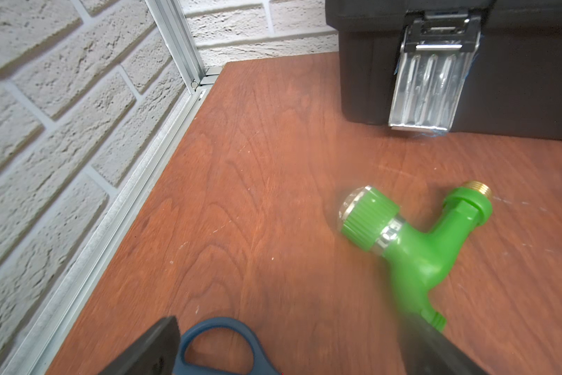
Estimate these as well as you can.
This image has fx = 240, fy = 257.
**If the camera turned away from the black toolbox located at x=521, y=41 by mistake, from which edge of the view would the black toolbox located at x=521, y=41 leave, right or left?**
right

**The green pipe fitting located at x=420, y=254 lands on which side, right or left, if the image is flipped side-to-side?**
left

